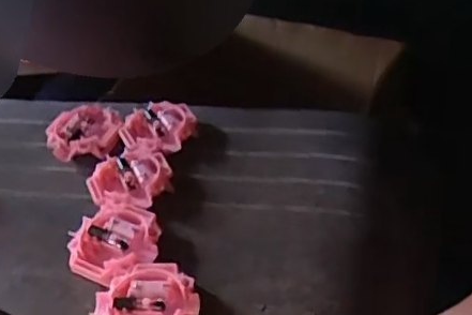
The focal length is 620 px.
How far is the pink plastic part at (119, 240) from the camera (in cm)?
37.1
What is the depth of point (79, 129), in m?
0.45
